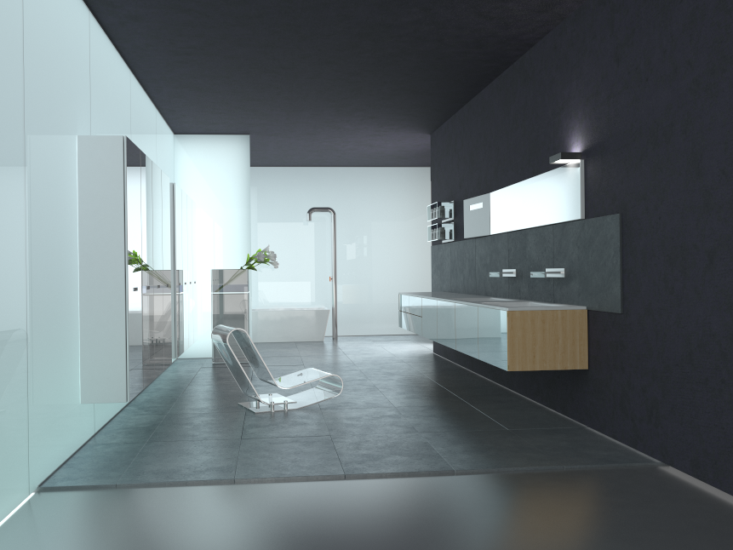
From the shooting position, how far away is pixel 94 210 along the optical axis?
6175mm

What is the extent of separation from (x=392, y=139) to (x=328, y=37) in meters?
5.96

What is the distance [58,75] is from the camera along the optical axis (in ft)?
18.5

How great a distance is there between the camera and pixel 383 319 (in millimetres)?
16919

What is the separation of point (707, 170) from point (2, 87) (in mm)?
4410

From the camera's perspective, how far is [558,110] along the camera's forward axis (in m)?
7.37

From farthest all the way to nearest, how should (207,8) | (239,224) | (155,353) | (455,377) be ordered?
(239,224) > (455,377) > (155,353) > (207,8)

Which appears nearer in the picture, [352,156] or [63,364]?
[63,364]

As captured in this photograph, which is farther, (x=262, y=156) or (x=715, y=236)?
(x=262, y=156)

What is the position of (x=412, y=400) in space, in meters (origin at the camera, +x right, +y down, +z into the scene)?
(0.50, 1.38, 8.30)

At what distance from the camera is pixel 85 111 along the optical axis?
21.2 ft

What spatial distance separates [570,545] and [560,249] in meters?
3.84

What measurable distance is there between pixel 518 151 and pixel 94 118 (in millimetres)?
4545

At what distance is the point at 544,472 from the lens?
5365 millimetres

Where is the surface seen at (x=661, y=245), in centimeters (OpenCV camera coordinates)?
(213, -21, 550)

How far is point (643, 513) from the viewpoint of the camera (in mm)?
4457

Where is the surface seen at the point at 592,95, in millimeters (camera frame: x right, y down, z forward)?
(1965, -1556, 6606)

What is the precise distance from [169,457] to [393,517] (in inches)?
85.6

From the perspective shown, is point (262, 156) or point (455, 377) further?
point (262, 156)

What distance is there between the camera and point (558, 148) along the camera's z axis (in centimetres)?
739

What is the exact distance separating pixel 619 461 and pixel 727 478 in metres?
0.93

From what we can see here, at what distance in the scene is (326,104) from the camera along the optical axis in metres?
10.6

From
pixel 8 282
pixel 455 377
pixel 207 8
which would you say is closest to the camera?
pixel 8 282
